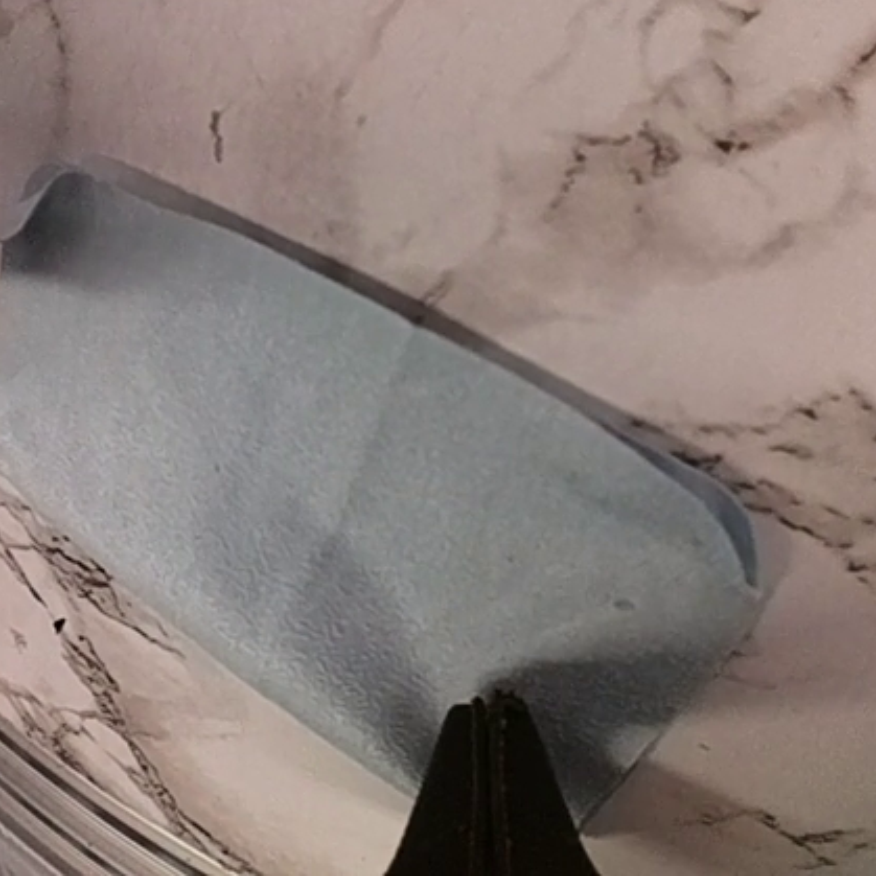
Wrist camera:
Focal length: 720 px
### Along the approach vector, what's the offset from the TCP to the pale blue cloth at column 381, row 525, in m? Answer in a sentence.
Counting only the direction the gripper points, the pale blue cloth at column 381, row 525 is ahead of the jaw tips by 0.015 m.

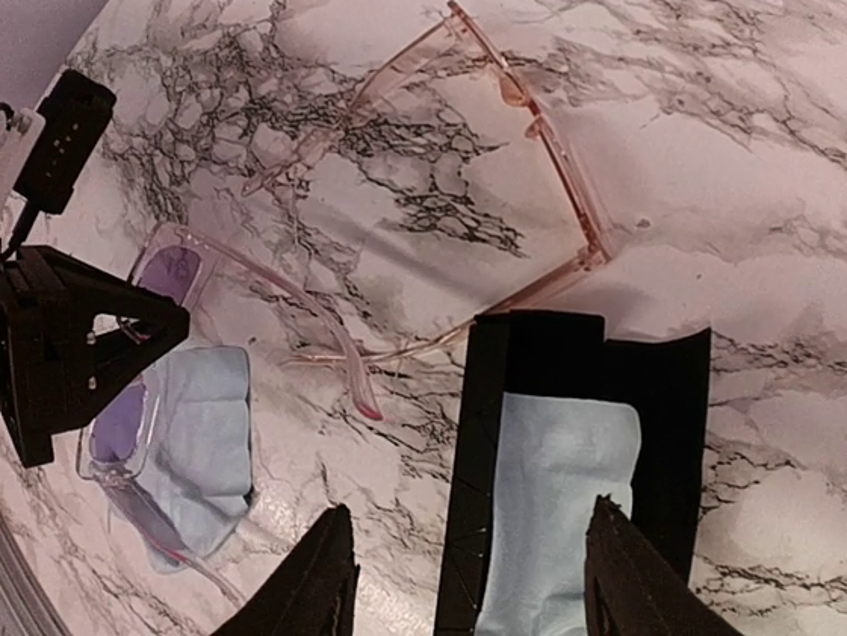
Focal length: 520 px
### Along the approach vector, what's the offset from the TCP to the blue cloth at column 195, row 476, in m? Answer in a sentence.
Counting only the direction the gripper points, the blue cloth at column 195, row 476 is ahead of the jaw tips by 0.106 m.

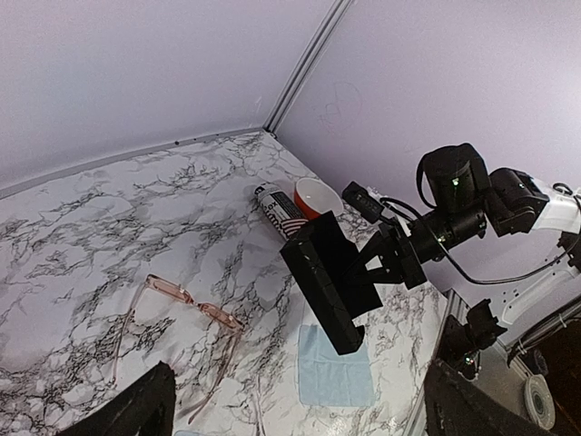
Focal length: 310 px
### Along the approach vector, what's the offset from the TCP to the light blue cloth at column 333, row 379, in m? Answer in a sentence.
Counting only the direction the gripper points, the light blue cloth at column 333, row 379 is ahead of the jaw tips by 0.229 m.

